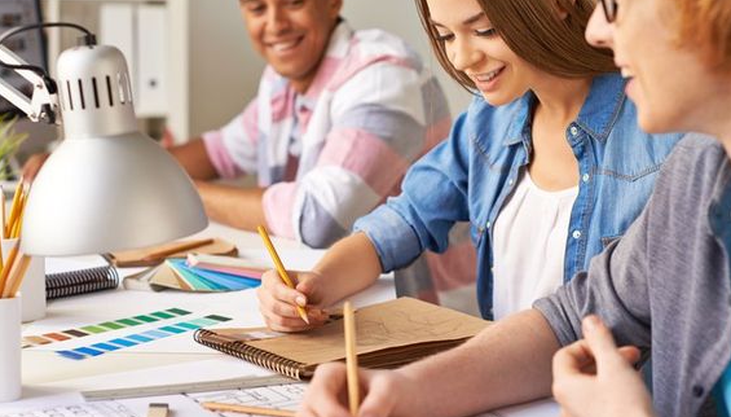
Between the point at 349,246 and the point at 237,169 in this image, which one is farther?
the point at 237,169

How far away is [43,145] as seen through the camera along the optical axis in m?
3.10

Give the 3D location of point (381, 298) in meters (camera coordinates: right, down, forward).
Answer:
(0.02, 0.13, 1.74)

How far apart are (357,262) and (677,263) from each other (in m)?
0.66

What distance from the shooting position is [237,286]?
5.94ft

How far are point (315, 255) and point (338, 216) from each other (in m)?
0.31

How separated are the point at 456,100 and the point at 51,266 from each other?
5.98 feet

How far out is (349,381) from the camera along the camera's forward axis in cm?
110

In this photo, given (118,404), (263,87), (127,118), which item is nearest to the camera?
(127,118)

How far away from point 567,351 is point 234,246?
1043 mm

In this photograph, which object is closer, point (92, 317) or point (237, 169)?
point (92, 317)

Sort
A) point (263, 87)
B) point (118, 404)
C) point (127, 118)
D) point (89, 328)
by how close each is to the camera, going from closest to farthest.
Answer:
point (127, 118), point (118, 404), point (89, 328), point (263, 87)

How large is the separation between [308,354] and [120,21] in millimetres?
2406

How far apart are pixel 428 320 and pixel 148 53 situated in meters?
2.35

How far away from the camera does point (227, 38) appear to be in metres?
3.98

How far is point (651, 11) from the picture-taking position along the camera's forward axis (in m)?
1.03

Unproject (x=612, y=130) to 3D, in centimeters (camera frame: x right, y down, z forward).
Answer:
(36, -11, 172)

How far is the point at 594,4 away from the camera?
5.45ft

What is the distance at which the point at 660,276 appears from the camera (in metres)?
1.20

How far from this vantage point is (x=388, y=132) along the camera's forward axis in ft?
8.57

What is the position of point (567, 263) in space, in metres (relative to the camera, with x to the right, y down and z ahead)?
(0.30, 0.08, 1.73)

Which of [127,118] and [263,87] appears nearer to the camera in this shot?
[127,118]

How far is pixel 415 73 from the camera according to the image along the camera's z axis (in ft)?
8.94
